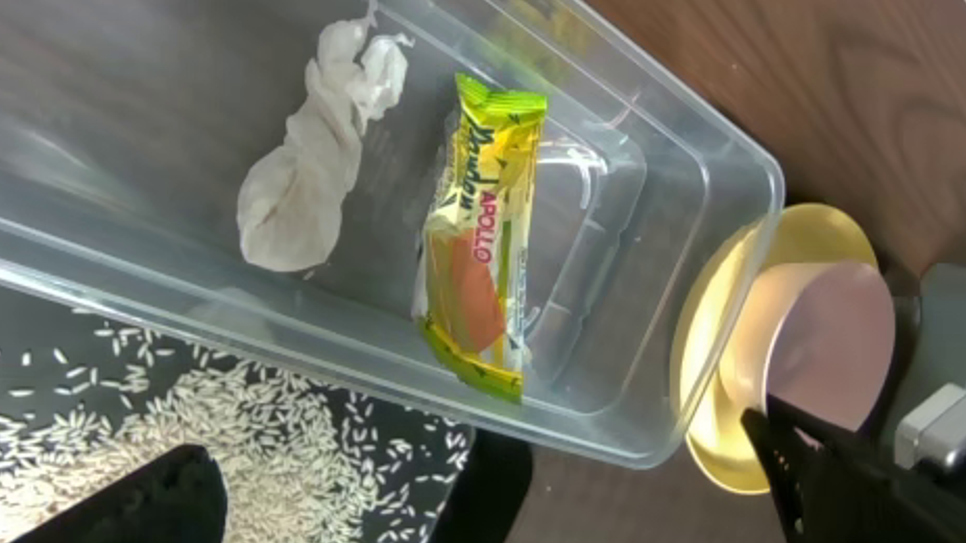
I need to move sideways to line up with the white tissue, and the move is 7.5 cm to the left.
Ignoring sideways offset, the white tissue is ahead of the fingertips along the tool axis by 16.1 cm.
